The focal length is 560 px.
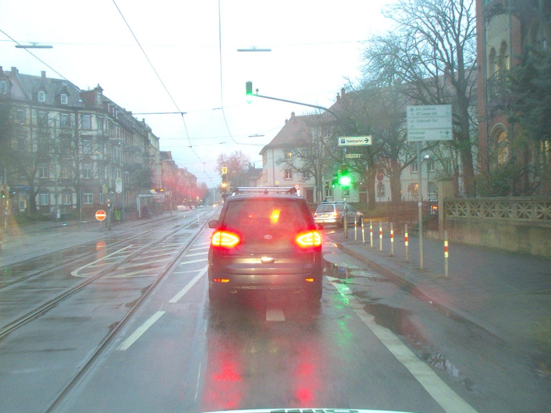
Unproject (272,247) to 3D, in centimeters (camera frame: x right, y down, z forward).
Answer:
(-4, 57, 806)

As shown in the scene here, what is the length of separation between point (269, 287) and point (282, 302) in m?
0.51

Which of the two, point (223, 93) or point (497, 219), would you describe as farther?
point (223, 93)

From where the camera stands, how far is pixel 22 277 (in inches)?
479

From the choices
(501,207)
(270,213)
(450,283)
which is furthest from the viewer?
(501,207)

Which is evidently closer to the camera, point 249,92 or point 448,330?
point 448,330

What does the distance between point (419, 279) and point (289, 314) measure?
387 cm

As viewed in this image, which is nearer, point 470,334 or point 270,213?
point 470,334

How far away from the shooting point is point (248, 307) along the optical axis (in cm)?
800

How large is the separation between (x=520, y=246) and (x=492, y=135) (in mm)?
11092

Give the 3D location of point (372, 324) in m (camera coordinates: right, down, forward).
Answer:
(1.28, 1.49, 7.37)

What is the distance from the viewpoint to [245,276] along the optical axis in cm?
803

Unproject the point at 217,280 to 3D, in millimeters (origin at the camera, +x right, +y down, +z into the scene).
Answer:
(-859, 1038, 8193)

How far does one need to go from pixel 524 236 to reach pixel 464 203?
3.80m

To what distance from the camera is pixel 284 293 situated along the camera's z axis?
805 centimetres

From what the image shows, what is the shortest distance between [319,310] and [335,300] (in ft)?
0.88

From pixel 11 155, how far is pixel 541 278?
4328 centimetres

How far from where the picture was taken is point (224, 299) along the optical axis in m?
8.00

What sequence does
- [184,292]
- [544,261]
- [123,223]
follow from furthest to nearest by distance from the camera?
[123,223], [544,261], [184,292]

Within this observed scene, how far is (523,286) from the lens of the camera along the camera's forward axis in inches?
379

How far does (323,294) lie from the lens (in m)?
8.16

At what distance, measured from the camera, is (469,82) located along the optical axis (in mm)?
33866

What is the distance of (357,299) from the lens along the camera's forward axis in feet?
30.2
